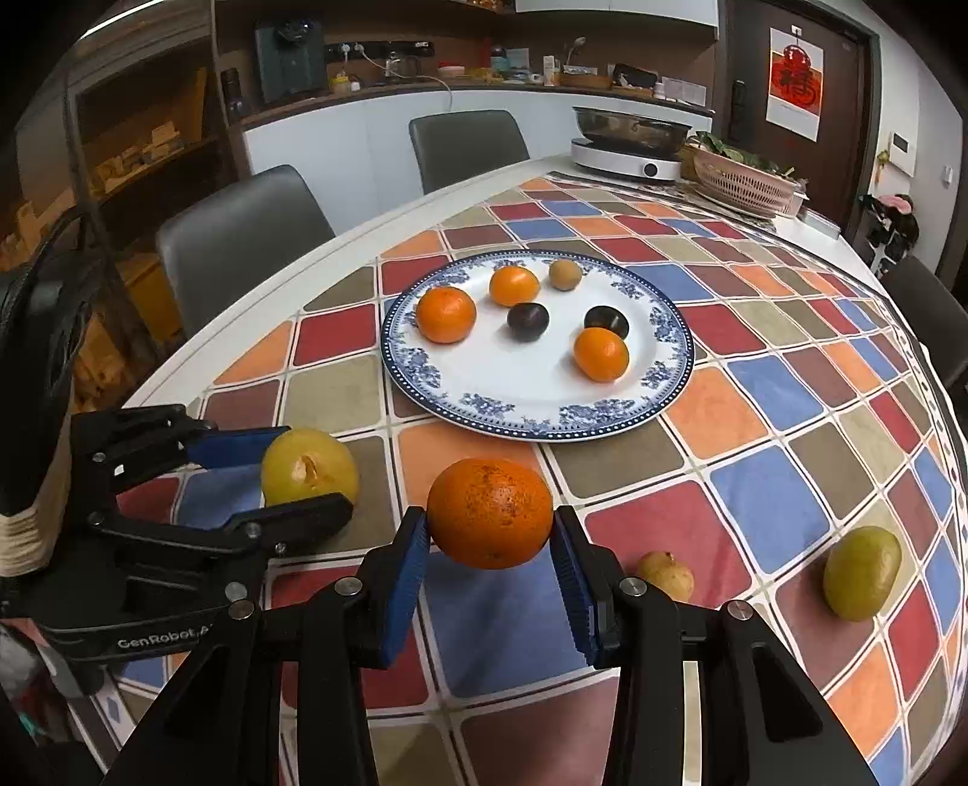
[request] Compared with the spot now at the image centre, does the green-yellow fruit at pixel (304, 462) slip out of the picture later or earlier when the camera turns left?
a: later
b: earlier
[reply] a
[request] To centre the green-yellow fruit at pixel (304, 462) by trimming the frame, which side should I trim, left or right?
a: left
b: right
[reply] b
